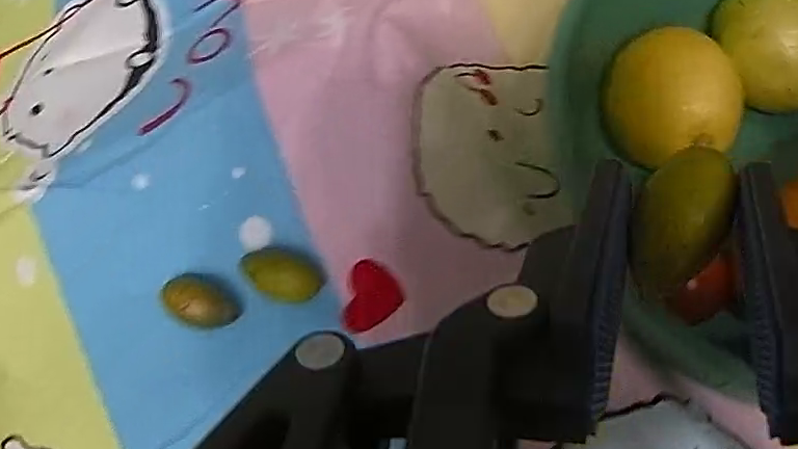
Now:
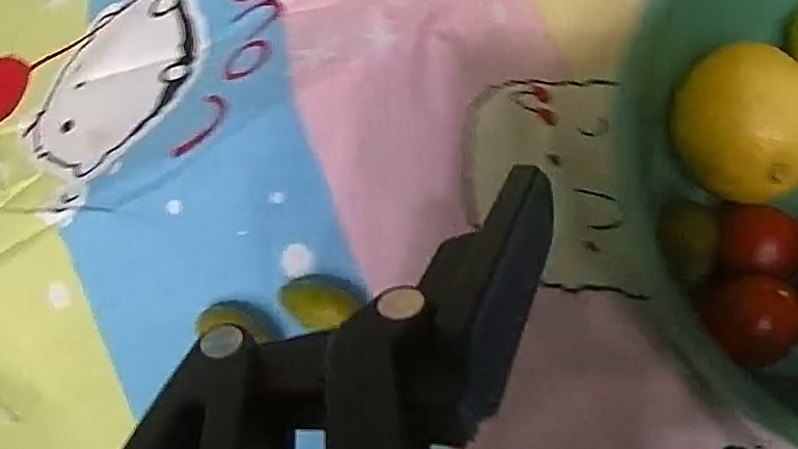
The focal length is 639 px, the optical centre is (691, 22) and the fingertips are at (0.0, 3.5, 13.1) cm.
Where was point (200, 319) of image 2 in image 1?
[164, 291]
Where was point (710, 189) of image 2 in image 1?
[637, 162]
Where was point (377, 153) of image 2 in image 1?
[332, 129]
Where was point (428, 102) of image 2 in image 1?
[380, 82]
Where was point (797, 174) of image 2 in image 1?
[719, 145]
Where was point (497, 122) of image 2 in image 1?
[442, 101]
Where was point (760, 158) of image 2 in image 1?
[682, 132]
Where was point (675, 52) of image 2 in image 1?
[606, 38]
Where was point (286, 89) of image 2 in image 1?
[246, 72]
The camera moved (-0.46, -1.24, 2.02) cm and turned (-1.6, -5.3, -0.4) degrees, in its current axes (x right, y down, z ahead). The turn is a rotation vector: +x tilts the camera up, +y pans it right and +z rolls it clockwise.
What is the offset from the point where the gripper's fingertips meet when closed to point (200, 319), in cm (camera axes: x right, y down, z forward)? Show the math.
In image 1: (164, 291)
Lens distortion: too large to triangulate
Depth by eye ≈ 15.6 cm
Right of the camera ≈ -17.3 cm
Down from the camera ≈ 10.4 cm
From the fingertips = (right, down, depth) - fingertips = (-17.3, 10.4, 15.6) - (0.0, 3.5, 13.1) = (-17.3, 6.9, 2.5) cm
Between the fingers? no
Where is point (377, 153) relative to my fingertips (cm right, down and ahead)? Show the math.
In image 1: (332, 129)
Lens distortion: large, but it mostly cancels out here
With the camera's turn undone = (332, 129) rotated by (1.6, 5.3, 0.4) degrees = (407, 104)
Disparity in y = 104 - 153 = -49 px
Pixels from centre = 104 - 22 = 82 px
Depth = (focal length · move down - pixels from centre · move ahead) / disparity = (639 · (-1.24) - 82 · 2.02) / (-49) = (-792.36 - 165.64) / (-49) = -958 / (-49) = 19.6 cm
Right of the camera ≈ -10.7 cm
Down from the camera ≈ 4.5 cm
From the fingertips = (right, down, depth) - fingertips = (-10.7, 4.5, 19.6) - (0.0, 3.5, 13.1) = (-10.7, 1.0, 6.5) cm
Between the fingers? no
